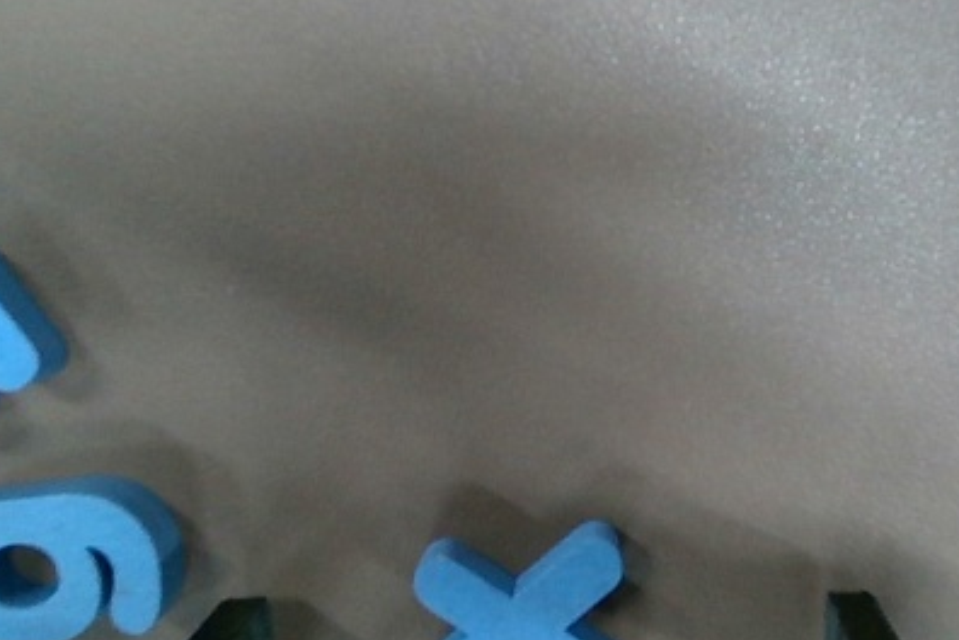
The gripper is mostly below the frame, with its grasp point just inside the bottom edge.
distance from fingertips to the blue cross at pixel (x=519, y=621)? 1.0 inches
